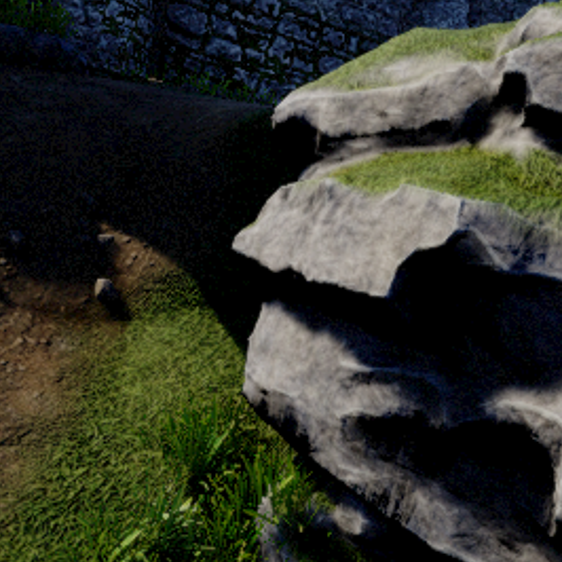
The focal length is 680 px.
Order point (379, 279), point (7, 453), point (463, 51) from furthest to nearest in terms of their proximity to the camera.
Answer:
point (7, 453) → point (463, 51) → point (379, 279)

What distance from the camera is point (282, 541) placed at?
19.9 feet

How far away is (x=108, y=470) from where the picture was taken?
6987 millimetres

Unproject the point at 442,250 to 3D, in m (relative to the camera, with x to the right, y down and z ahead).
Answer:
(1.07, -0.22, 4.49)

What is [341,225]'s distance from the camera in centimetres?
511

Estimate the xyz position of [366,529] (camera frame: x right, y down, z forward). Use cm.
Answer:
(71, 203, 573)

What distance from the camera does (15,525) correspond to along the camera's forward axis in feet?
19.9

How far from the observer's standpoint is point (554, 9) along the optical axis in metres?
5.54

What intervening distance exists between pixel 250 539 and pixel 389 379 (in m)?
2.40

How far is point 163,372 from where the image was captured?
8240 mm

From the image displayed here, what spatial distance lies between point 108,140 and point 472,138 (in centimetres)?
704

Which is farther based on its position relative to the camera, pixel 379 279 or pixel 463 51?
pixel 463 51

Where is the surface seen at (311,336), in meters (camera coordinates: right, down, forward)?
(0.27, 0.47, 6.01)

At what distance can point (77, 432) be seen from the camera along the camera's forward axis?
285 inches

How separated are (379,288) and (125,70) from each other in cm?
1395

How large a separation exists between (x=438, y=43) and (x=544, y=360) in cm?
314

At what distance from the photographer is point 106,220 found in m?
9.70

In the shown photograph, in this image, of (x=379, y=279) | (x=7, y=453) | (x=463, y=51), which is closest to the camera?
(x=379, y=279)

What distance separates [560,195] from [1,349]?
20.0 ft

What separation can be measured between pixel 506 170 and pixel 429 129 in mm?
961

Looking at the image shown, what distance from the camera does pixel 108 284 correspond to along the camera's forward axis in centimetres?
895
